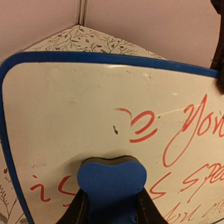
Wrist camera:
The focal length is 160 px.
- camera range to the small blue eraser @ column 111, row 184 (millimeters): 78
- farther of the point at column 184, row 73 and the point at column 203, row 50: point at column 203, row 50
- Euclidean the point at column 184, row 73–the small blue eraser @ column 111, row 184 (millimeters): 76
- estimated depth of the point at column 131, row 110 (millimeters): 89
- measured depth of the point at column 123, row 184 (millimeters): 78
